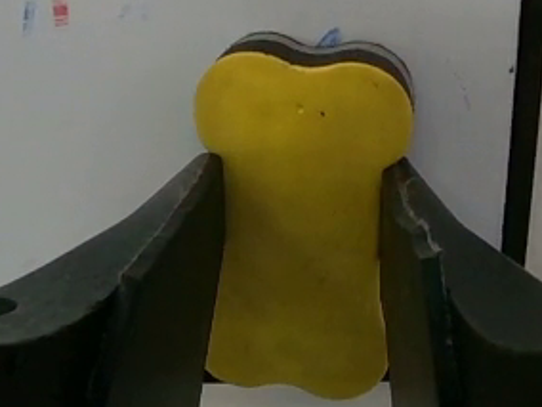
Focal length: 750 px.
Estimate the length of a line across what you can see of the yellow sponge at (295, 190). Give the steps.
True size ≈ 6.9 cm
Opposite edges: (275, 383), (311, 47)
Size in pixels = √((311 − 275)² + (383 − 47)²) = 338 px
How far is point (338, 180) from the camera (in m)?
0.138
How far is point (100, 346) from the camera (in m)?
0.071
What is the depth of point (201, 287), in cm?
12.0
